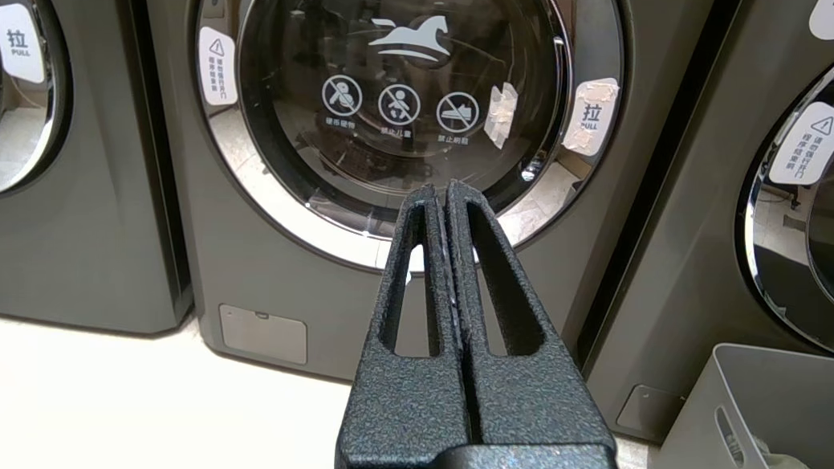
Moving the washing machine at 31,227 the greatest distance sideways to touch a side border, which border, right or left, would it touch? Right
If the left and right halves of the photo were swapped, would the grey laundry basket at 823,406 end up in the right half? No
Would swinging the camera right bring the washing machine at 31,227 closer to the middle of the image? No
